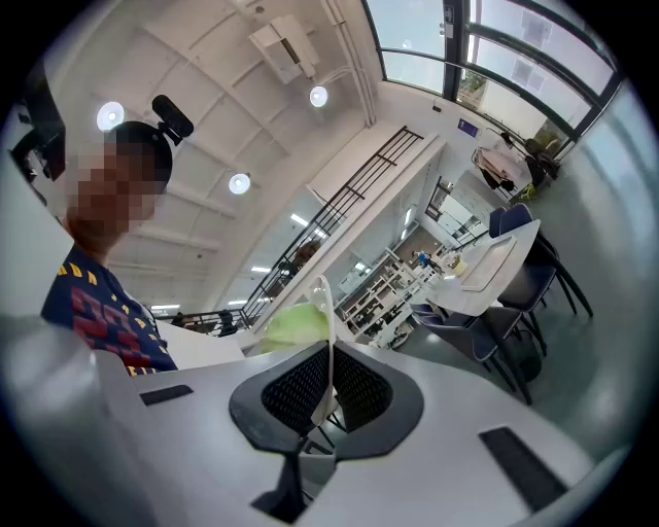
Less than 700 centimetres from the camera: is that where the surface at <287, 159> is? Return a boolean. true
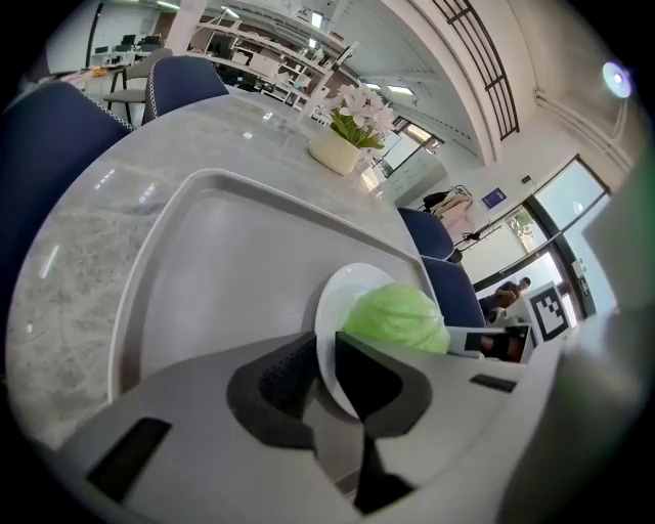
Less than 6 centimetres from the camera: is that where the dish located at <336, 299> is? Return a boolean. false
